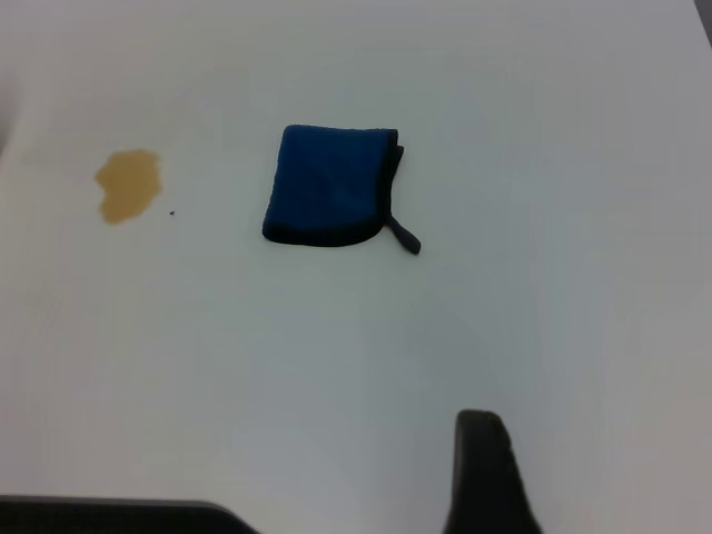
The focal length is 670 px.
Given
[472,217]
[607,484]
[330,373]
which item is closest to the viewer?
[607,484]

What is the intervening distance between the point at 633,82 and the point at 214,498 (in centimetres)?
52.9

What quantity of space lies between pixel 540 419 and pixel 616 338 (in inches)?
3.58

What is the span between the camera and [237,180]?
608 mm

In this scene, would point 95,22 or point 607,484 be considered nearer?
point 607,484

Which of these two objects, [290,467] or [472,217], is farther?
[472,217]

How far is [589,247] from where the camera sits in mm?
555

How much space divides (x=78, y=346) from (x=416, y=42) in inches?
17.20

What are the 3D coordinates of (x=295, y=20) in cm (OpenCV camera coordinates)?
(-5.8, -26.7, 72.0)

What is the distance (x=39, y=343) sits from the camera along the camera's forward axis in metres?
0.528

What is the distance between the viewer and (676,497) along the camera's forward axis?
45.0 centimetres

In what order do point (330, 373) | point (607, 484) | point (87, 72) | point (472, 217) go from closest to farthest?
point (607, 484), point (330, 373), point (472, 217), point (87, 72)

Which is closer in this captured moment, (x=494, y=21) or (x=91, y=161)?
(x=91, y=161)

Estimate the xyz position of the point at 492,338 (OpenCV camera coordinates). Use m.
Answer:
(0.108, 0.050, 0.516)

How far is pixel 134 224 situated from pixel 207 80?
18.0 cm

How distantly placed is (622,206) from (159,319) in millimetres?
393

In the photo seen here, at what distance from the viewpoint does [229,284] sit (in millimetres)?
550

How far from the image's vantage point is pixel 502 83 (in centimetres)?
65.9

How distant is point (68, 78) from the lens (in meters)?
0.682

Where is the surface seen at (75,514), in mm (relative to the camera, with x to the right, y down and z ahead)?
(-184, 162, 458)

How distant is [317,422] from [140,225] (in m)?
0.237

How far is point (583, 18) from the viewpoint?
2.311ft

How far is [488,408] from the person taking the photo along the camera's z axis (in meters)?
0.487
